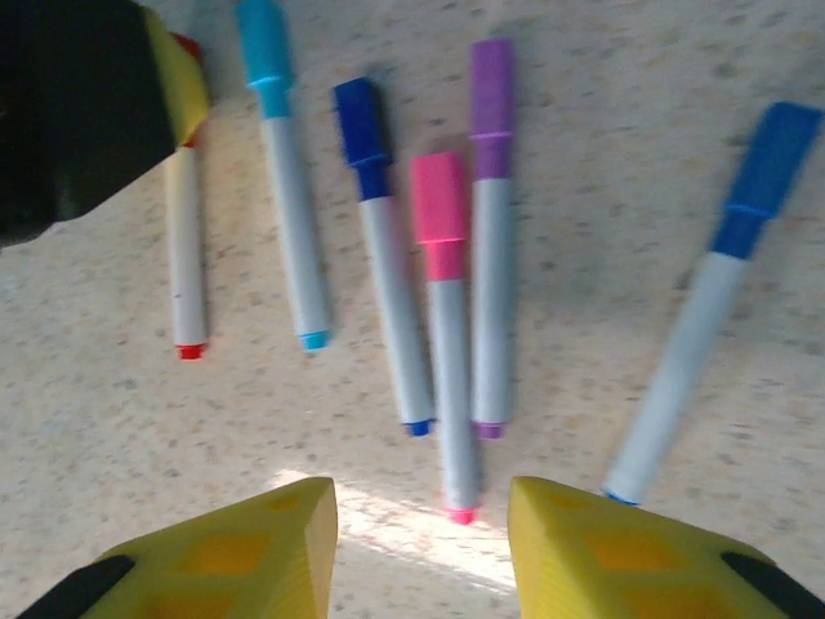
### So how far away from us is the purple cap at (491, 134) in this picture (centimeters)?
approximately 13.2cm

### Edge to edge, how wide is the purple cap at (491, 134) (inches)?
approximately 0.4in

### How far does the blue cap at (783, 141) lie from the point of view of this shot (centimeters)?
approximately 11.1cm

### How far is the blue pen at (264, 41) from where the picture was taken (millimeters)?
approximately 151mm

